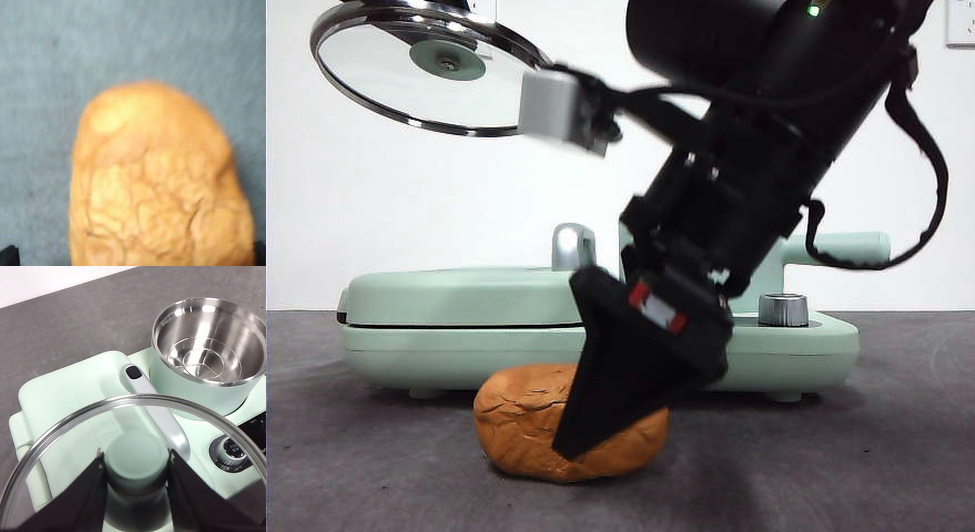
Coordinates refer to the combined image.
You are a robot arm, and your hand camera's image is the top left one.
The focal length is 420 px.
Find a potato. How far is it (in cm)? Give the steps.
Location: (156, 234)
Edges: (69, 240), (253, 228)
Size in the image = √((253 − 69)² + (240 − 228)²) = 184 px
True size ≈ 4.8 cm
Depth = focal length × true size / size in the image = 420 × 4.8 / 184 = 11.0 cm
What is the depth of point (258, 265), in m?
0.11
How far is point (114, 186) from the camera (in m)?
0.11
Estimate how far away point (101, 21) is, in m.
0.17
